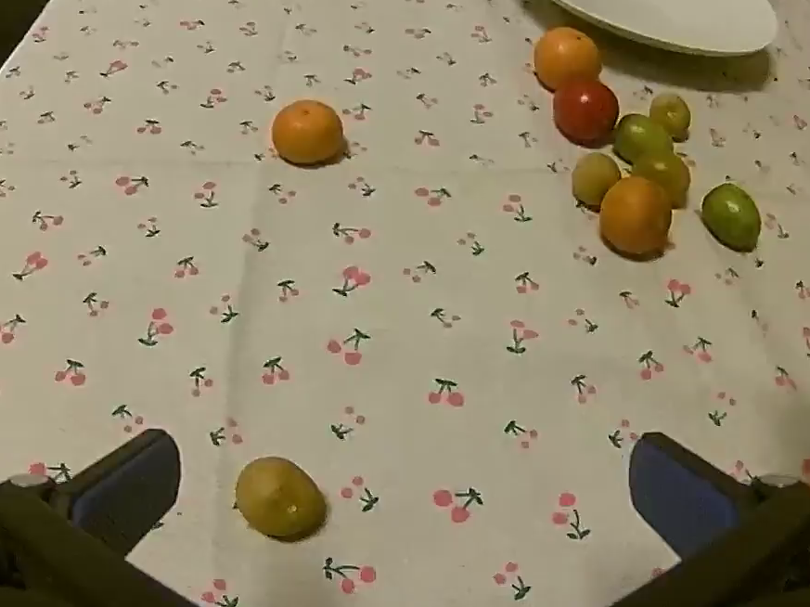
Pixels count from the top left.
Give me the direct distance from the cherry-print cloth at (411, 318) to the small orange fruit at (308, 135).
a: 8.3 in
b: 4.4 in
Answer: b: 4.4 in
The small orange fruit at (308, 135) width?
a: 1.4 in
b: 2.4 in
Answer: a: 1.4 in
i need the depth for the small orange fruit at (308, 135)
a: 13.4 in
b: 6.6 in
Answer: a: 13.4 in
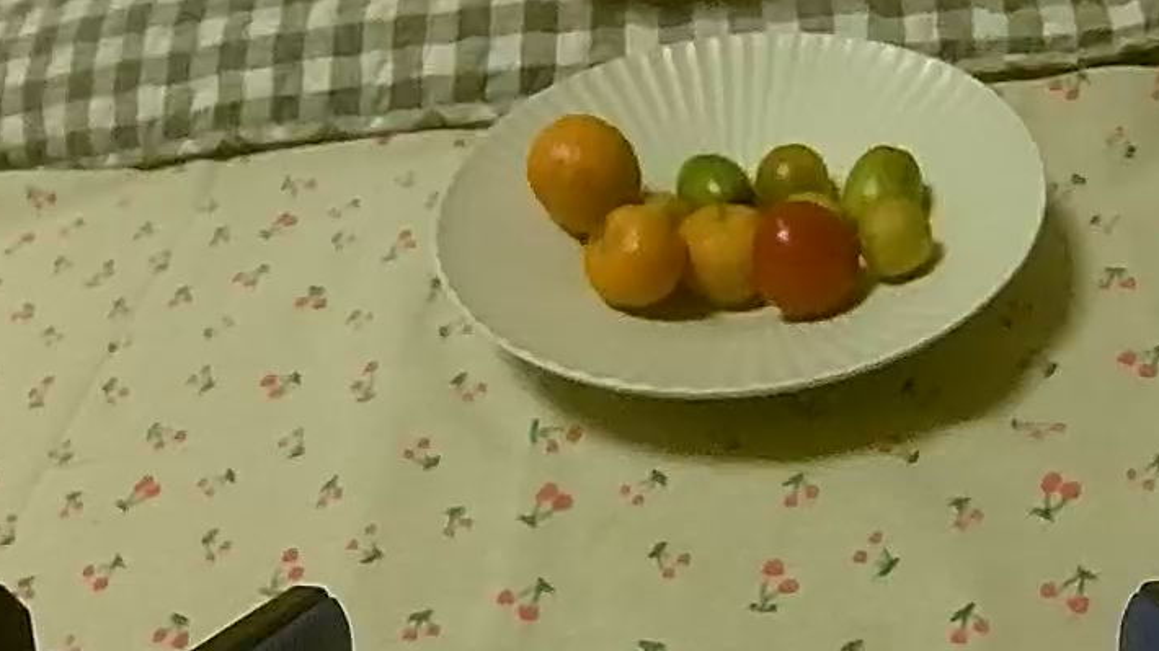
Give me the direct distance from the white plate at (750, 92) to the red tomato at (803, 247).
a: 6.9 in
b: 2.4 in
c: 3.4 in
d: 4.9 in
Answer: d: 4.9 in
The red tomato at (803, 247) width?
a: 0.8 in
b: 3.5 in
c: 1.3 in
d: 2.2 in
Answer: c: 1.3 in
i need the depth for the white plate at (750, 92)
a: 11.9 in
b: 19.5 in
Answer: b: 19.5 in
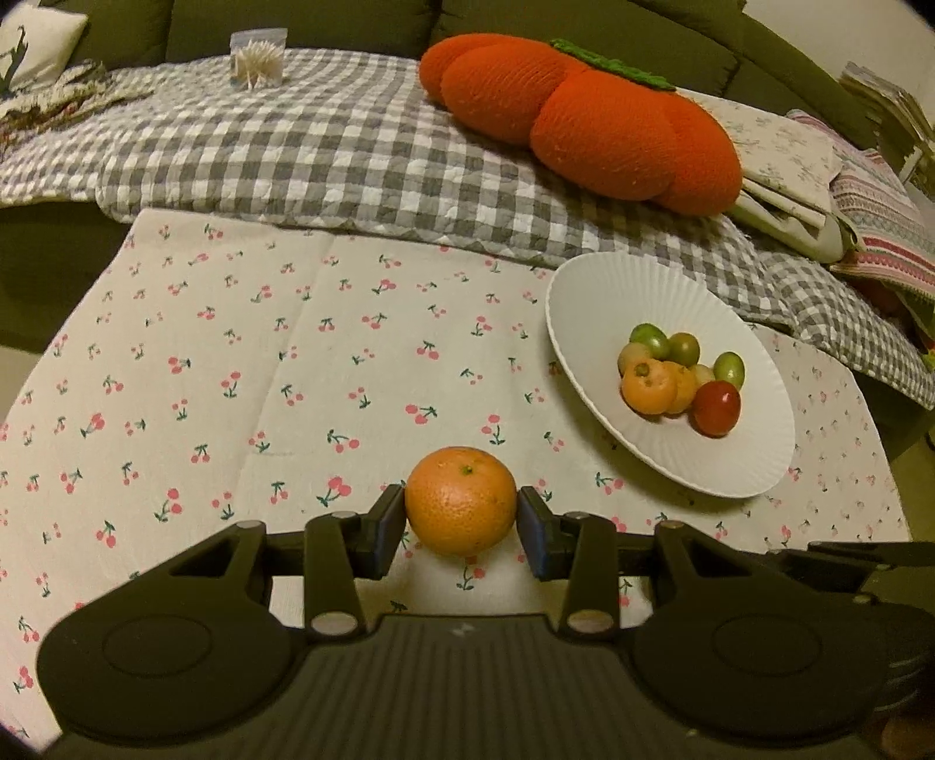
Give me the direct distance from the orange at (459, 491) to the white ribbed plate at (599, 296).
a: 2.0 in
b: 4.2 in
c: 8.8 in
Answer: c: 8.8 in
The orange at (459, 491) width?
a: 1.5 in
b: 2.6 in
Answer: a: 1.5 in
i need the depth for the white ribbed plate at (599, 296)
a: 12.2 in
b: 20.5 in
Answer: a: 12.2 in
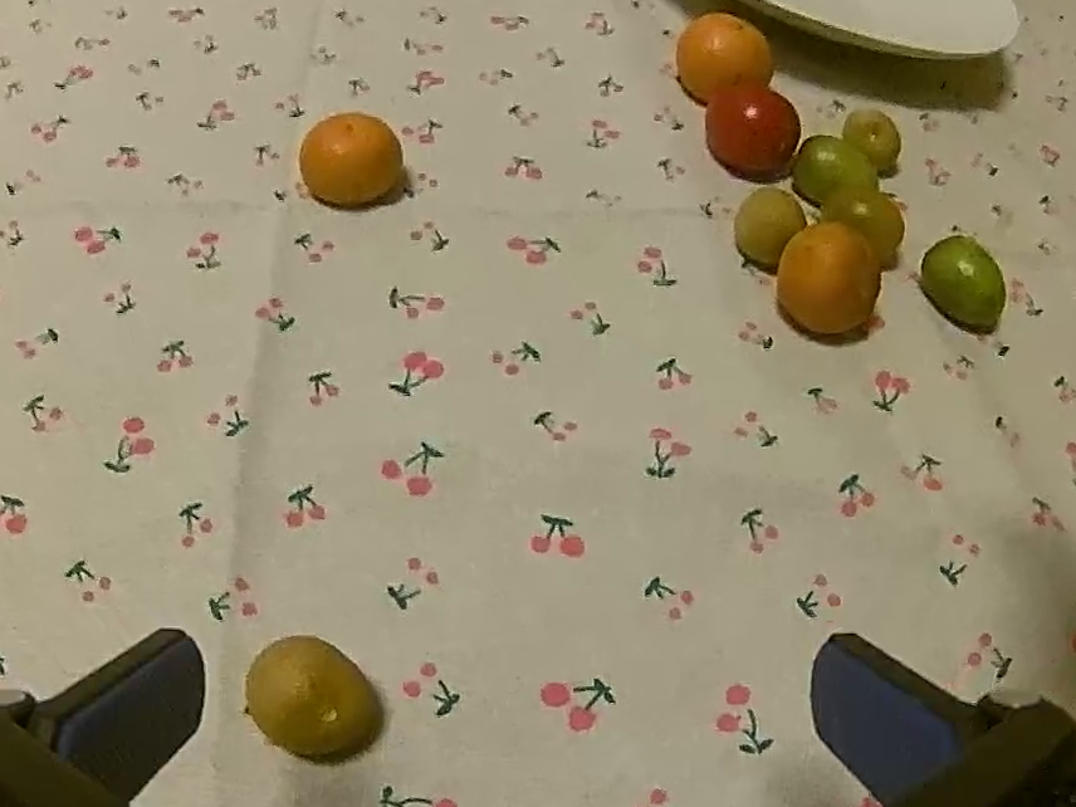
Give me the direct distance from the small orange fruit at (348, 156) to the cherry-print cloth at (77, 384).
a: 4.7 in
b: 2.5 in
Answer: a: 4.7 in
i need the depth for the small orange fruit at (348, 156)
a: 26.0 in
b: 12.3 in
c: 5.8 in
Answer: b: 12.3 in
